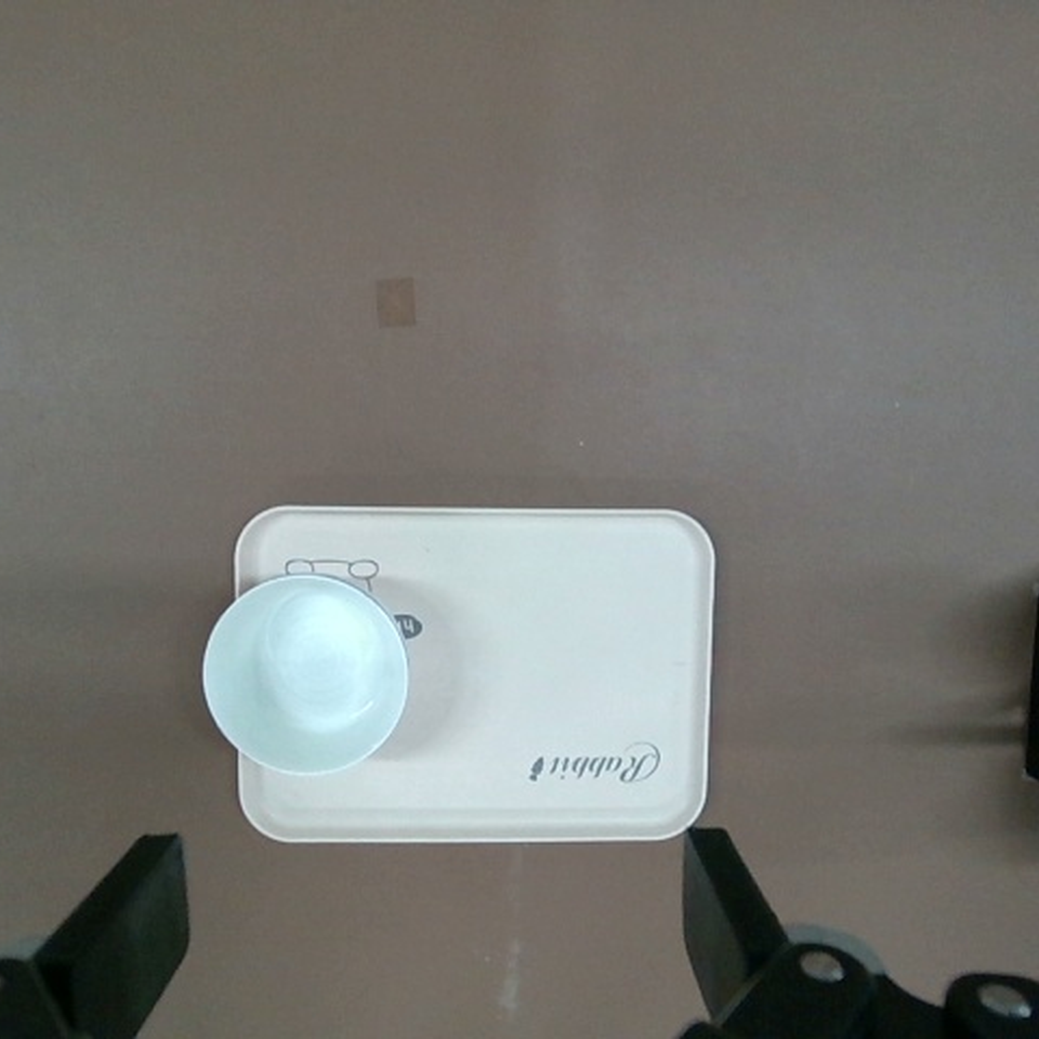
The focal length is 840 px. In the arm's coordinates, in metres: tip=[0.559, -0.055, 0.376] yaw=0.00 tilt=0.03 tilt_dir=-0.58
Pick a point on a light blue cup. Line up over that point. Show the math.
Light blue cup: at (304, 672)
Spot straight below the gripper: (463, 565)
Error right in the picture ≈ -0.102 m
Error up in the picture ≈ -0.063 m
Picture right, in the arm's axes = (cos(yaw), sin(yaw)) = (cos(0.00), sin(0.00)) = (1.000, 0.000)
Picture up, in the arm's axes = (-sin(yaw), cos(yaw)) = (0.000, 1.000)
Move = error right × picture right + error up × picture up = -0.102 × (1.000, 0.000) + (-0.063) × (0.000, 1.000) = (-0.102, -0.063) m
New position = tip + move = (0.559, -0.055) + (-0.102, -0.063) = (0.457, -0.118) m
Length of the move = √((-0.102)² + (-0.063)²) = 0.120 m
Lined up already (within 0.02 m)? 0.120 ≥ 0.02, so no
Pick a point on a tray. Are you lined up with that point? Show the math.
Tray: at (555, 626)
Spot straight below the gripper: (463, 565)
Error right in the picture ≈ 0.059 m
Error up in the picture ≈ -0.041 m
Picture right, in the arm's axes = (cos(yaw), sin(yaw)) = (cos(0.00), sin(0.00)) = (1.000, 0.000)
Picture up, in the arm's axes = (-sin(yaw), cos(yaw)) = (0.000, 1.000)
Move = error right × picture right + error up × picture up = 0.059 × (1.000, 0.000) + (-0.041) × (0.000, 1.000) = (0.059, -0.041) m
New position = tip + move = (0.559, -0.055) + (0.059, -0.041) = (0.618, -0.096) m
Length of the move = √(0.059² + (-0.041)²) = 0.072 m
Lined up (within 0.02 m)? 0.072 ≥ 0.02, so no
